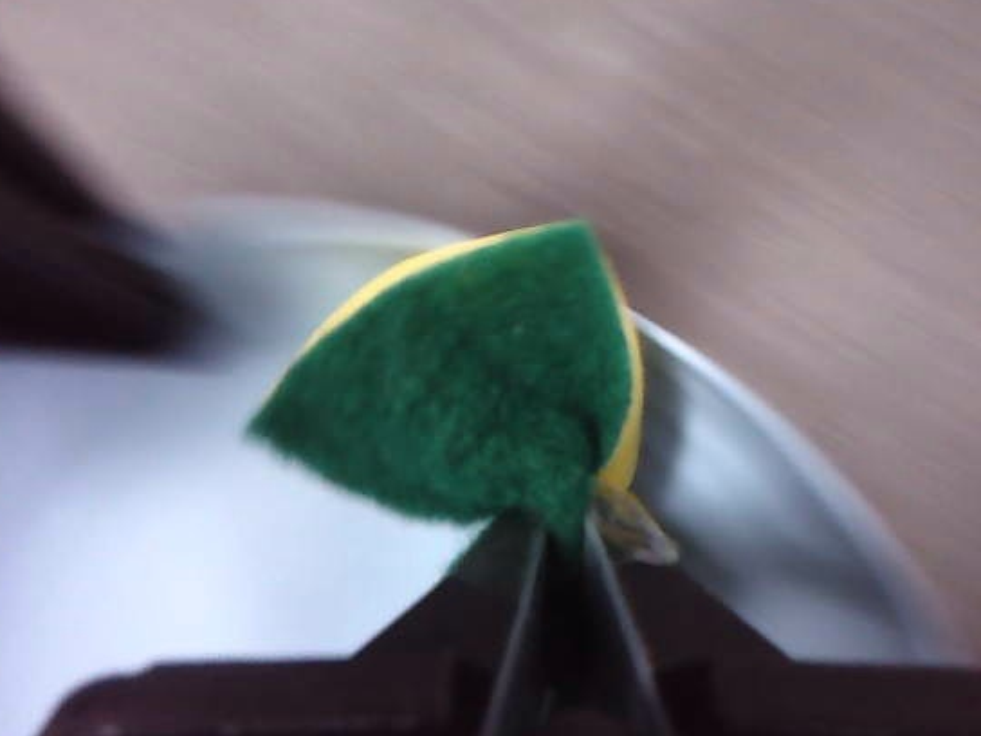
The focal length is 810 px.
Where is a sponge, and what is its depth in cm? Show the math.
Pixel: (467, 390)
Edges: (316, 330), (640, 399)
Apparent span = sqrt((640 - 316)^2 + (399 - 330)^2) = 331 px
Real span ≈ 6.2 cm
Distance from the camera = focal length * real span / apparent span = 810 * 6.2 / 331 = 15.2 cm
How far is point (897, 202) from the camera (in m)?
0.362
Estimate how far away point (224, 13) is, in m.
0.424
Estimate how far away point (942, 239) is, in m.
0.352
